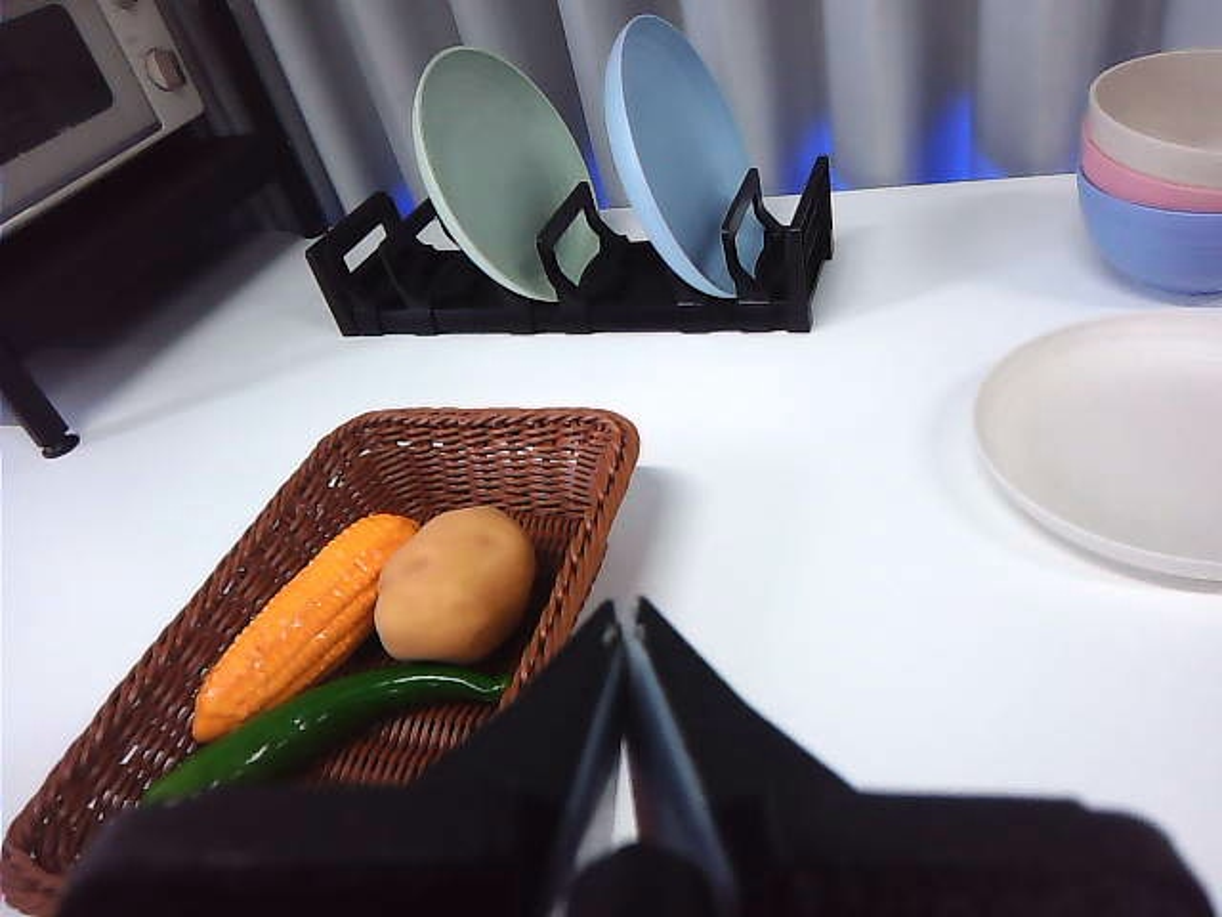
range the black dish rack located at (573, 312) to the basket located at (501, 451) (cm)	20
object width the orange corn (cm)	4
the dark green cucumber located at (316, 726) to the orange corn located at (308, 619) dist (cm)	5
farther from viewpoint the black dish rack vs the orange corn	black dish rack
